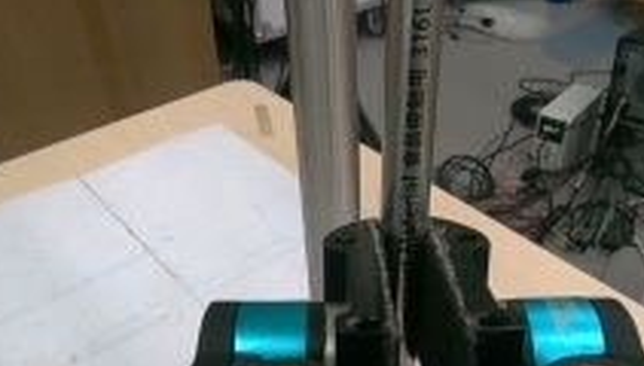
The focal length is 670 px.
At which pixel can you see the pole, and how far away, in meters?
(318, 56), 0.176 meters

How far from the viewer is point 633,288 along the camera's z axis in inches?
53.69

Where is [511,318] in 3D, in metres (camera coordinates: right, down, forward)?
(0.023, 0.016, 0.078)

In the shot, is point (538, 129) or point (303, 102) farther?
point (538, 129)

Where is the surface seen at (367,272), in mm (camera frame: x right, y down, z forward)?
(6, 12, 91)

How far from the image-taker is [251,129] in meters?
0.633

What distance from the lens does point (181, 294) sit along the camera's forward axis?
0.423 metres

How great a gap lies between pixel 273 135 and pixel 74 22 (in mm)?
1350

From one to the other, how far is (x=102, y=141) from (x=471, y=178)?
128.1cm

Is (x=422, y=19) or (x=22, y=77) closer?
(x=422, y=19)

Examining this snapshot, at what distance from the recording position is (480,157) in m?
1.854

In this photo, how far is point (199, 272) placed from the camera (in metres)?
0.439

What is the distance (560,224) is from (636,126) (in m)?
0.288

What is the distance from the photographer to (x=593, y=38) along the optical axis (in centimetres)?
250.9

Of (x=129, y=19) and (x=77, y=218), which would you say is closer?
(x=77, y=218)

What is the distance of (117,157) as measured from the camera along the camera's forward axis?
1.975ft

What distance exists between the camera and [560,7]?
2788 mm

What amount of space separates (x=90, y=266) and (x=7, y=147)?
151.2 centimetres
